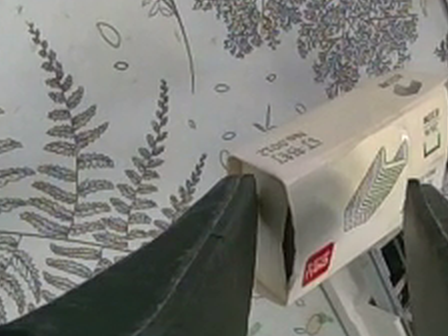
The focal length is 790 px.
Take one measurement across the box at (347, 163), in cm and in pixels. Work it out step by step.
Actual size ≈ 3.3 cm
Endpoints: (319, 106), (385, 238)
Apparent size = √((385 - 319)² + (238 - 106)²) = 148 px
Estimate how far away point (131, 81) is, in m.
0.209
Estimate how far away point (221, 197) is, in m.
0.130
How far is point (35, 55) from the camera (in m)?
0.186
